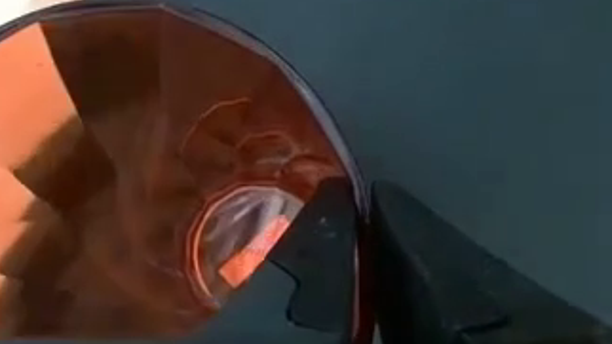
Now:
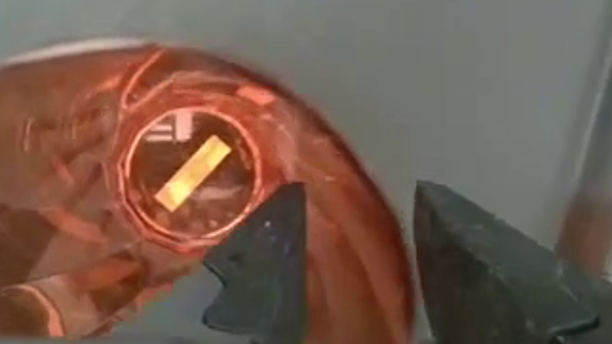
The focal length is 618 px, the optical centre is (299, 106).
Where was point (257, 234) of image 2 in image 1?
on the gripper
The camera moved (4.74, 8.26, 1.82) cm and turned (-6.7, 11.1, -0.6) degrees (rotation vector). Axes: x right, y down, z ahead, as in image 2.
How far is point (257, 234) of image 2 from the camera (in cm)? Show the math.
Same point in image 1: it moves with the camera, so can't triangulate
Depth ~ 8.2 cm
